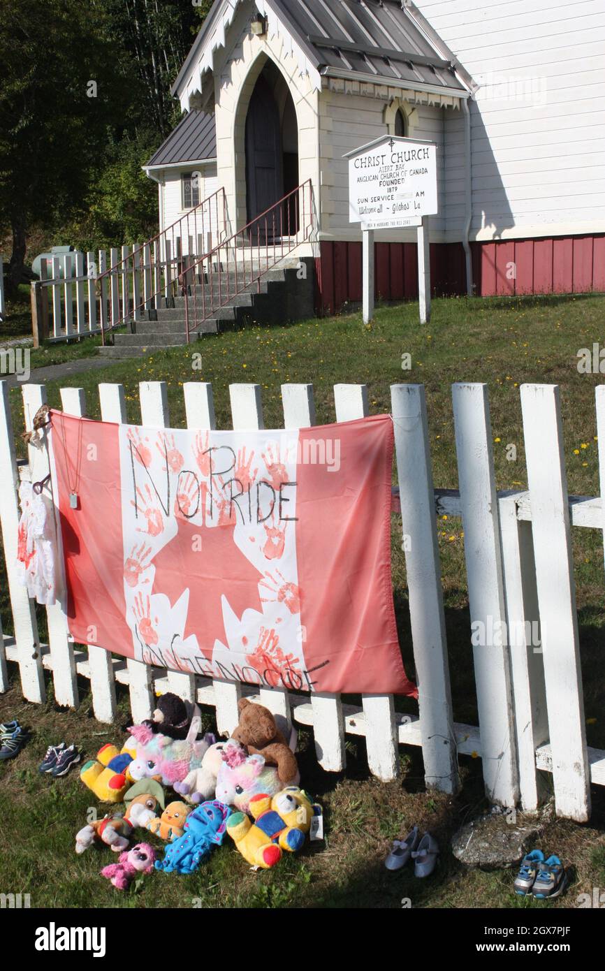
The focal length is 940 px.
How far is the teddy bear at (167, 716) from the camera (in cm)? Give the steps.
Opposite edges: (152, 712), (188, 733)
True size across the line of sight ≈ 16.5 cm
Apparent size = √((188 - 152)² + (733 - 712)²) = 42 px
Distance = focal length · true size / apparent size = 940 · 16.5 / 42 = 369.3 cm
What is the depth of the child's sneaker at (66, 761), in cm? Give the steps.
Opposite edges: (78, 748), (52, 776)
True size across the line of sight ≈ 15.6 cm
Apparent size = √((78 - 52)² + (776 - 748)²) = 38 px
Distance = focal length · true size / apparent size = 940 · 15.6 / 38 = 385.9 cm
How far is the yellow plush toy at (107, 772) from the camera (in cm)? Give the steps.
Opposite edges: (107, 744), (107, 803)
True size across the line of sight ≈ 23.2 cm
Apparent size = 803 - 744 = 59 px
Distance = focal length · true size / apparent size = 940 · 23.2 / 59 = 369.6 cm
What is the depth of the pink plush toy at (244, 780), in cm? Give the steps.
Opposite edges: (222, 753), (282, 786)
True size across the line of sight ≈ 24.4 cm
Apparent size = √((282 - 222)² + (786 - 753)²) = 68 px
Distance = focal length · true size / apparent size = 940 · 24.4 / 68 = 337.3 cm
